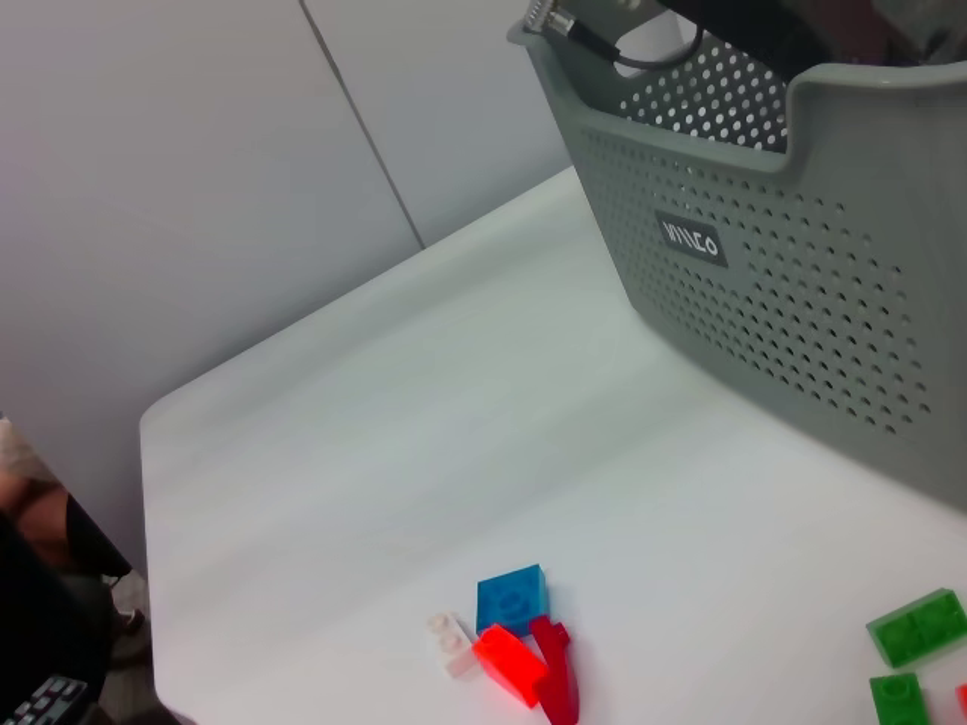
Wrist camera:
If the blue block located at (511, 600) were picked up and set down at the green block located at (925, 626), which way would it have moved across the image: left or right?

right

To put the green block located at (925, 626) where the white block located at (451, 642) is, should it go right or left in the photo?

left

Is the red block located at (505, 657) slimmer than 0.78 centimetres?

no

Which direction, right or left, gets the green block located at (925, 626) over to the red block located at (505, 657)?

left

